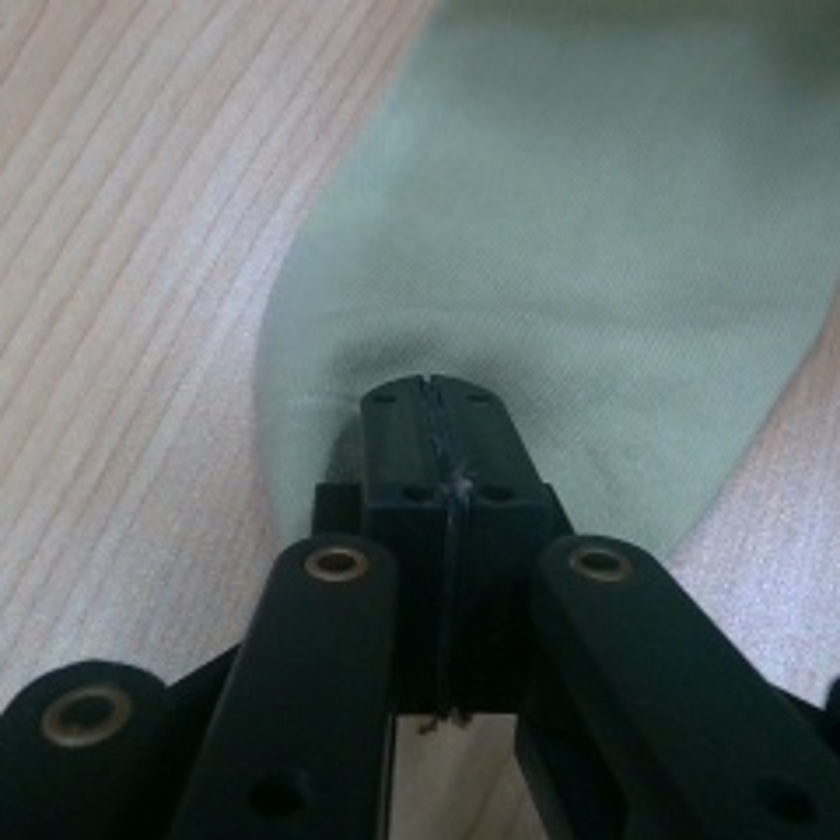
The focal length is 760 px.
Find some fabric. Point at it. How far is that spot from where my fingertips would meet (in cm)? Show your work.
Where the fingertips would meet: pixel (422, 464), depth ≈ 11.2 cm
Fabric: pixel (572, 246), depth ≈ 12.2 cm
Ahead = object depth − fingertip depth = 12.2 − 11.2 = 1.0 cm
Right of the fingertips ≈ 2.5 cm
Down from the fingertips ≈ -3.4 cm
Straight-line distance = √(ahead² + right² + down²) = √(1.0² + 2.5² + (-3.4)²) = 4.3 cm
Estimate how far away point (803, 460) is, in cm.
10.8
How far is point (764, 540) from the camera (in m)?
0.10
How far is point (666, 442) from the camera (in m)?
0.10
